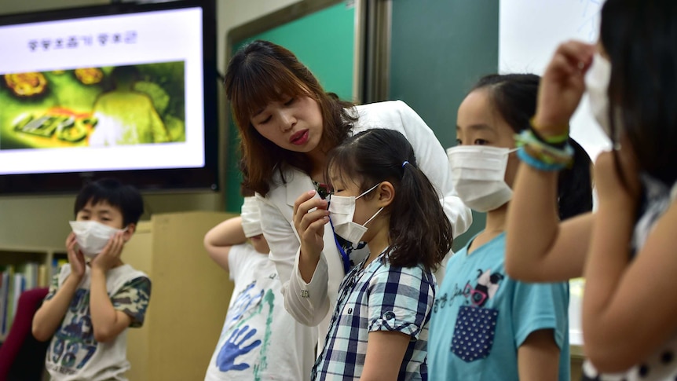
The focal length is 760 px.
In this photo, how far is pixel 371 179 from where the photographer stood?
1.49 metres

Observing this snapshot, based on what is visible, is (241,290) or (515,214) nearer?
(515,214)

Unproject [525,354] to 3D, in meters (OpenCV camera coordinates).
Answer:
(0.25, 0.22, 1.01)

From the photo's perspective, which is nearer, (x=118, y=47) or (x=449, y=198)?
(x=449, y=198)

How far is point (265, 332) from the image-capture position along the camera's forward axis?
2.08m

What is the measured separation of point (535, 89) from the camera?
1.19 m

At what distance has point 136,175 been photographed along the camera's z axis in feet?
11.4

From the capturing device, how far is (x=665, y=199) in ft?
2.23

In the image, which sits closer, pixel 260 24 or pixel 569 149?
pixel 569 149

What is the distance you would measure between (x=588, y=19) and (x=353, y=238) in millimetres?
1158

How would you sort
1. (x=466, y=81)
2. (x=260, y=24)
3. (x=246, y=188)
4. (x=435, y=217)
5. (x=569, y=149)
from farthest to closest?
(x=260, y=24), (x=466, y=81), (x=246, y=188), (x=435, y=217), (x=569, y=149)

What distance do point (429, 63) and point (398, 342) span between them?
169 centimetres

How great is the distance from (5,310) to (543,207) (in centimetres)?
335

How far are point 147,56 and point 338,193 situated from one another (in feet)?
7.51

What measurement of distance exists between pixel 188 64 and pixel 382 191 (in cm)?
218

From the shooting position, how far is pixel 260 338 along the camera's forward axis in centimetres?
208

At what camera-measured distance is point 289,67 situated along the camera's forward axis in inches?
69.7

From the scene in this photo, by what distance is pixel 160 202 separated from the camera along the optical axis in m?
4.07

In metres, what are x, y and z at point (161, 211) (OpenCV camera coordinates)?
(-0.94, 0.11, 4.07)

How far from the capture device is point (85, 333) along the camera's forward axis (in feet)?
8.04

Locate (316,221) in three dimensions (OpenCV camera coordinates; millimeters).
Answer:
(-44, 60, 1490)

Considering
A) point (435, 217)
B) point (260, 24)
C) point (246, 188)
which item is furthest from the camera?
point (260, 24)

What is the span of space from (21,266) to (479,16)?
2.51 m
